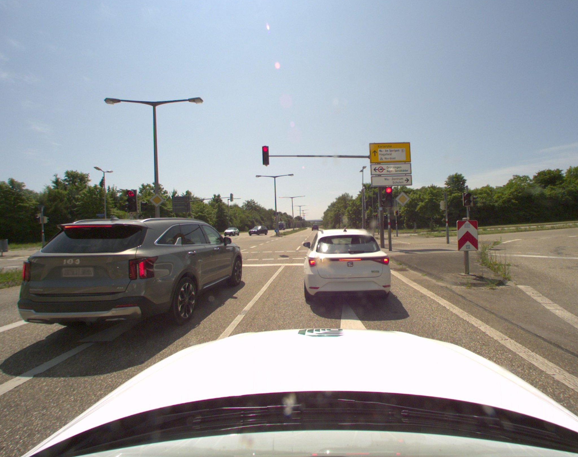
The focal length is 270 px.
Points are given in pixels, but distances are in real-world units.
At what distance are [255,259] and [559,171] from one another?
75050 mm

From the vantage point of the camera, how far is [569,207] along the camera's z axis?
50509mm

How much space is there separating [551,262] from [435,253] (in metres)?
3.90

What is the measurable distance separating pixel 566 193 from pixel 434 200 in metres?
34.4

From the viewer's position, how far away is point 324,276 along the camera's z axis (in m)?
4.81

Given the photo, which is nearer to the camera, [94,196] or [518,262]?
[518,262]

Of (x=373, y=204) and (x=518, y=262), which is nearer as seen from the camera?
(x=518, y=262)

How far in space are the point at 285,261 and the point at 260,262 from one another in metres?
1.09

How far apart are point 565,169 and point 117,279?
271 ft

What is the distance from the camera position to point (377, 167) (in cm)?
1640

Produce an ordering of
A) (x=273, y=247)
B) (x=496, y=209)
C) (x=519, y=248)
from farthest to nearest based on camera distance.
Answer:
(x=496, y=209)
(x=273, y=247)
(x=519, y=248)

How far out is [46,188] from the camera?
53136 millimetres

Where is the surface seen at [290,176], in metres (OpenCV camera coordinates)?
(0.51, -7.77, 41.14)

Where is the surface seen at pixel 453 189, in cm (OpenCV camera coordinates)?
(3343, -784, 5210)

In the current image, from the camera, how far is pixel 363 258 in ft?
15.7

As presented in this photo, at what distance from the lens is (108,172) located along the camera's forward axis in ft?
97.6

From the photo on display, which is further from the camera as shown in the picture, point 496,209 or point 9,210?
point 496,209

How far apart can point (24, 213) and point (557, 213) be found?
95251mm

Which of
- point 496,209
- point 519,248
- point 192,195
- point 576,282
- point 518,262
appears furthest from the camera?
point 192,195

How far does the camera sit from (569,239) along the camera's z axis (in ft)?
55.6

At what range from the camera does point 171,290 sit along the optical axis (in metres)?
4.19

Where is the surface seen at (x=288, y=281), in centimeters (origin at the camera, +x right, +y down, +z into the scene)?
(3, 143, 762)

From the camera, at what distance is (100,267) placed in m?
3.90
